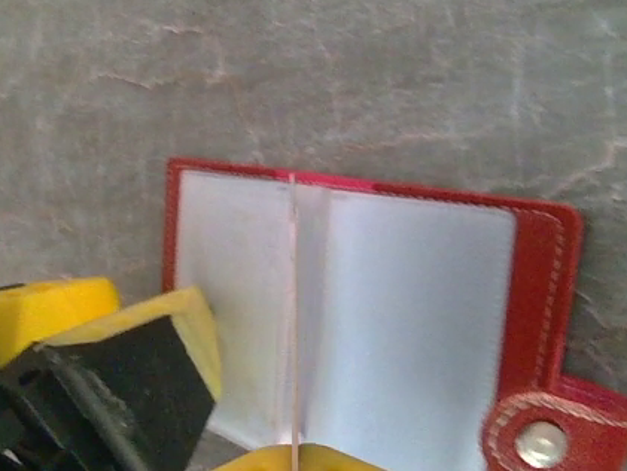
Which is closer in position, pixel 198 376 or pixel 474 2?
pixel 474 2

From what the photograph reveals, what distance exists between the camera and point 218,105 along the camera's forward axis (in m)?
0.221

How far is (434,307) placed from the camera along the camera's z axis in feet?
0.541

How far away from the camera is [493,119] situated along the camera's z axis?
0.152 m

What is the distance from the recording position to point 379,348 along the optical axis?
0.577 feet

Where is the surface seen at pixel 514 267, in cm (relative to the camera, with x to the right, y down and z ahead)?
(5.1, 0.8, 15.0)

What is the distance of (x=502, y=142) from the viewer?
15.0 centimetres

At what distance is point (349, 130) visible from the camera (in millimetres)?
182

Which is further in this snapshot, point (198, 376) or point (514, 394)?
point (198, 376)

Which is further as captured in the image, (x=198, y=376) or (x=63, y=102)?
(x=63, y=102)

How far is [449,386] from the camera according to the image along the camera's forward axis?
6.36 inches

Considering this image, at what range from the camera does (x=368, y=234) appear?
177 millimetres

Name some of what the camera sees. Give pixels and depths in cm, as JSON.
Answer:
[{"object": "card holder", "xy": [553, 289], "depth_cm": 14.3}]

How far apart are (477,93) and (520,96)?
0.012 meters

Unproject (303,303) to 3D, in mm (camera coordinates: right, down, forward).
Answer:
(-4, 23, 195)

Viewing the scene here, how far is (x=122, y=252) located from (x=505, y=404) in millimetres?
189

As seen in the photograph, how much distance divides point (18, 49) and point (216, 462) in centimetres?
25.7

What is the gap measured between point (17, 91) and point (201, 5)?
172mm
